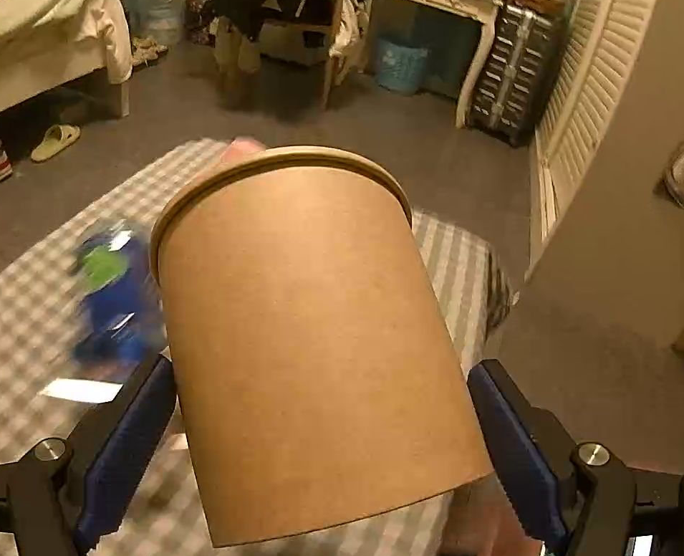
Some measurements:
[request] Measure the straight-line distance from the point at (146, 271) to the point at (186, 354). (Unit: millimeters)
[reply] 192
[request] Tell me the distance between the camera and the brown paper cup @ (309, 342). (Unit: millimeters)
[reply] 89
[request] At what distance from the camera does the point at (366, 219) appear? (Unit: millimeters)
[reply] 111
